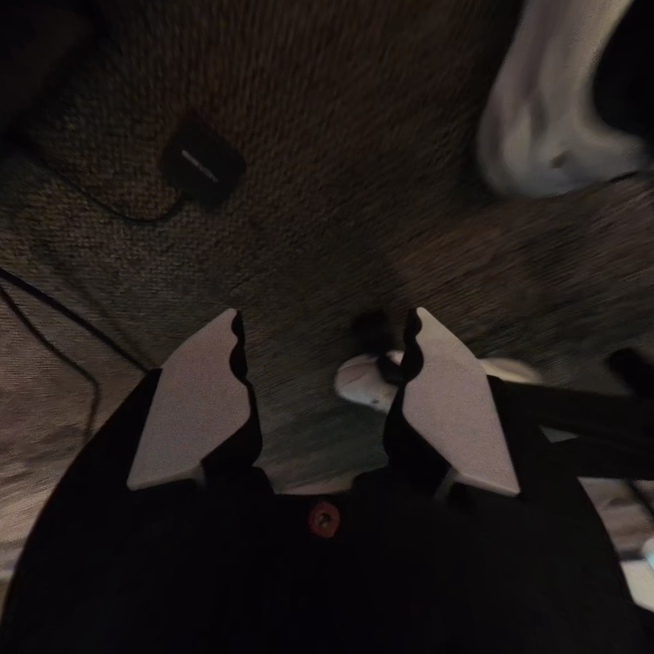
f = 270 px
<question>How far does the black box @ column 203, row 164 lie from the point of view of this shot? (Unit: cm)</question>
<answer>Approx. 26.3 cm</answer>
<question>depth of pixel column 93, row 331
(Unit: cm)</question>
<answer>Approx. 38.4 cm</answer>
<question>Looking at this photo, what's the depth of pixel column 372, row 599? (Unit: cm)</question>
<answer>Approx. 4.1 cm</answer>
